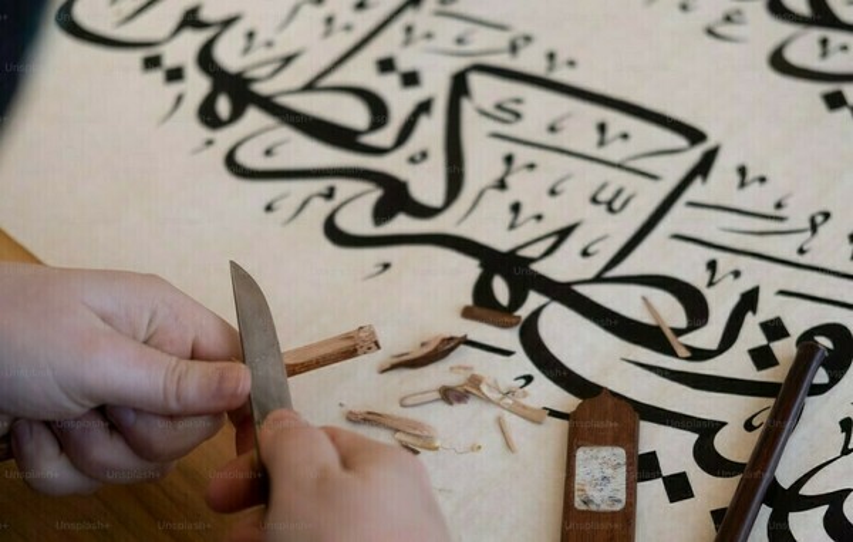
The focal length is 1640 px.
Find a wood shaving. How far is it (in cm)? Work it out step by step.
Location: (393, 423)
Endpoints: (347, 413), (437, 431)
Apparent size = sqrt((437 - 347)^2 + (431 - 413)^2) = 92 px
True size: about 3.9 cm
Depth = focal length * true size / apparent size = 1640 * 3.9 / 92 = 69.5 cm
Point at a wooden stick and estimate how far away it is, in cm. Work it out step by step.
Location: (331, 350)
Endpoints: (285, 364), (376, 336)
Apparent size = sqrt((376 - 285)^2 + (364 - 336)^2) = 95 px
True size: about 4.1 cm
Depth = focal length * true size / apparent size = 1640 * 4.1 / 95 = 70.8 cm
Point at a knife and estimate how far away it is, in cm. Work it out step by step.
Location: (259, 349)
Endpoints: (242, 268), (256, 445)
Apparent size = sqrt((256 - 242)^2 + (445 - 268)^2) = 178 px
True size: about 7.1 cm
Depth = focal length * true size / apparent size = 1640 * 7.1 / 178 = 65.4 cm
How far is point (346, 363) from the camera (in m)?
0.732
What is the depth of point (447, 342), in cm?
73.0
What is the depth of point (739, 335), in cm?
72.1
